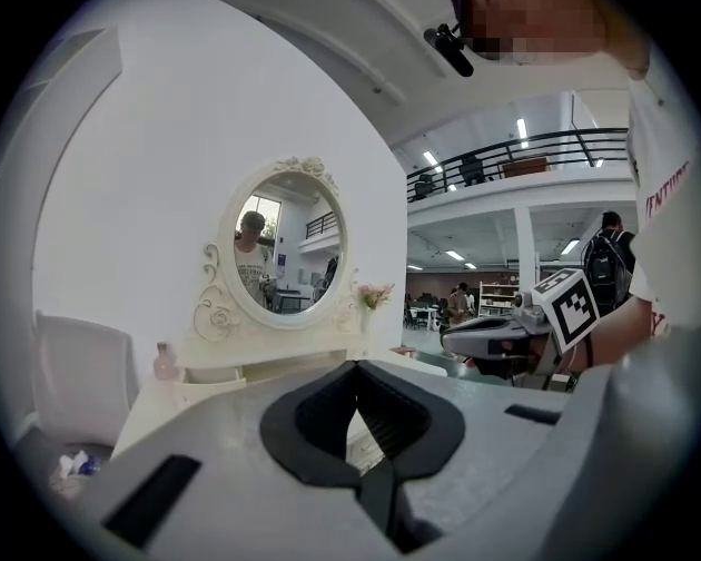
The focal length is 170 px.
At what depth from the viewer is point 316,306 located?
71.4cm

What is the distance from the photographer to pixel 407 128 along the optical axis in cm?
319.9

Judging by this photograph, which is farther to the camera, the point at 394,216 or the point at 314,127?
the point at 394,216

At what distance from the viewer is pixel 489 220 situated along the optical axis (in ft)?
7.674

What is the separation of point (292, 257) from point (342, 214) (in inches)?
11.97

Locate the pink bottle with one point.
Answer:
[165, 360]

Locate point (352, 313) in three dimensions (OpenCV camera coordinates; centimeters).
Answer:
(0.8, 16.0, 80.5)

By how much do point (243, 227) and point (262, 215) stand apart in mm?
89

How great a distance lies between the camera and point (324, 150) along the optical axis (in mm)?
679

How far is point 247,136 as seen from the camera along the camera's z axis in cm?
47.3

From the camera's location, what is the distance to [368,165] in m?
0.893

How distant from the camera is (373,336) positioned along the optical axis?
2.966ft

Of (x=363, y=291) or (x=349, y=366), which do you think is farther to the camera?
(x=363, y=291)

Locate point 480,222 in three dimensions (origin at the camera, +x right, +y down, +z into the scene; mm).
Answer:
(2294, -1037, 2459)

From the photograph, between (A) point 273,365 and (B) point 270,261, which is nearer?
(A) point 273,365

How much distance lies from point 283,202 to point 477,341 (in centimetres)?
72.8

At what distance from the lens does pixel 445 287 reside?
16.326 ft

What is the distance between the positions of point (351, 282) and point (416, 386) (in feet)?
2.378
